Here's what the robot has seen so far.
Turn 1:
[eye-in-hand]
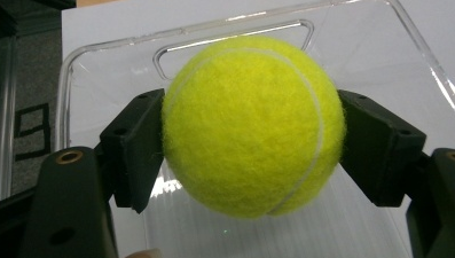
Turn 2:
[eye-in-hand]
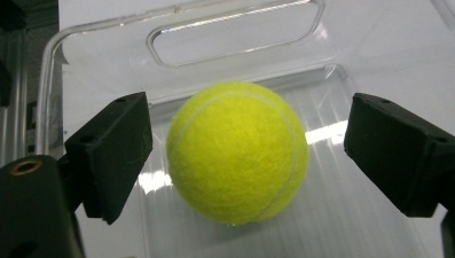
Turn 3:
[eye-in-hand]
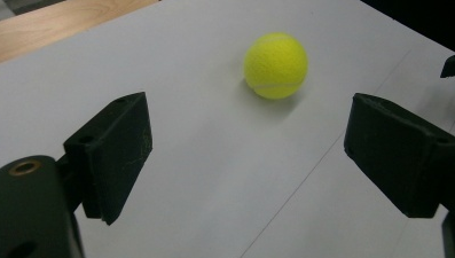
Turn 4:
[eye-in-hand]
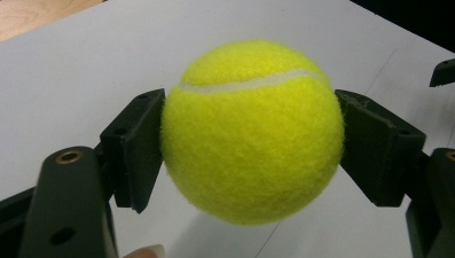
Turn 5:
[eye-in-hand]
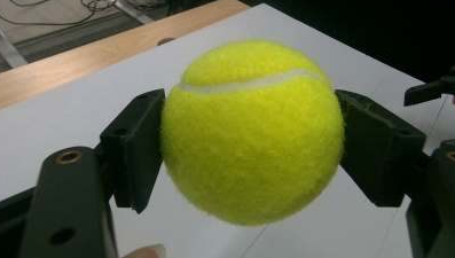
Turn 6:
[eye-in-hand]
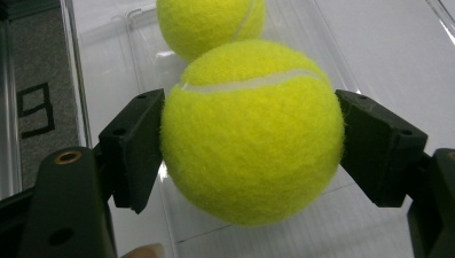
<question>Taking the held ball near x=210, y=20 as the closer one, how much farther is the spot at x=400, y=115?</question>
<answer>37 mm</answer>
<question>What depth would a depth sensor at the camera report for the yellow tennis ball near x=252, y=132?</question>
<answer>75 mm</answer>
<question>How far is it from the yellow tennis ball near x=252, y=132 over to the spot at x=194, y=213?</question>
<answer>99 mm</answer>
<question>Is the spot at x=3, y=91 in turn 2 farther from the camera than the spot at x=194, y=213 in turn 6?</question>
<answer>Yes</answer>
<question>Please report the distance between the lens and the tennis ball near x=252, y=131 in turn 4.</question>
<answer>75 mm</answer>
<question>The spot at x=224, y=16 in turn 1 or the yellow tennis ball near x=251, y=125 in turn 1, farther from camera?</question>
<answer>The spot at x=224, y=16 in turn 1</answer>
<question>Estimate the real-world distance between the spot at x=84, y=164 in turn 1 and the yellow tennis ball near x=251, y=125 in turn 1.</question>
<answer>50 mm</answer>
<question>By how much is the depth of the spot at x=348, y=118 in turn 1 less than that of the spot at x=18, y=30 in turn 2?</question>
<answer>959 mm</answer>
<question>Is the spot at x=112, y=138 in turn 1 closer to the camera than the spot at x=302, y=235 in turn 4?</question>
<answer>Yes</answer>
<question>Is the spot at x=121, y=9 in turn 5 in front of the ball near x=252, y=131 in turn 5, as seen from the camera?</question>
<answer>No</answer>
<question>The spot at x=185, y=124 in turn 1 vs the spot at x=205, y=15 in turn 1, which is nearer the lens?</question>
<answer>The spot at x=185, y=124 in turn 1</answer>
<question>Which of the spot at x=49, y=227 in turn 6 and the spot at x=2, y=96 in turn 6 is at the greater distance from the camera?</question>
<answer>The spot at x=2, y=96 in turn 6</answer>
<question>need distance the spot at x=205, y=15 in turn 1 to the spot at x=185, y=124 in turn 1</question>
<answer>157 mm</answer>
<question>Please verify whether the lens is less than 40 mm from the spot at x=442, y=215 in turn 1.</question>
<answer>No</answer>
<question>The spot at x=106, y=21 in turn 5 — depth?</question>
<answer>1779 mm</answer>
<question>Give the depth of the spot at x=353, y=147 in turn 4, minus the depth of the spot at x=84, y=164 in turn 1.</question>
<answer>24 mm</answer>
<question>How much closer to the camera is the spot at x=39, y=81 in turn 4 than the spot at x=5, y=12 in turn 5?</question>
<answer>1449 mm</answer>
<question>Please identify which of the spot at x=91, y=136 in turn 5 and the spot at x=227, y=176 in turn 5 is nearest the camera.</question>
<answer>The spot at x=227, y=176 in turn 5</answer>
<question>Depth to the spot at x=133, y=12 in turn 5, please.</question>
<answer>1838 mm</answer>
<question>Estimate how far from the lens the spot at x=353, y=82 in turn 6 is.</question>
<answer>174 mm</answer>
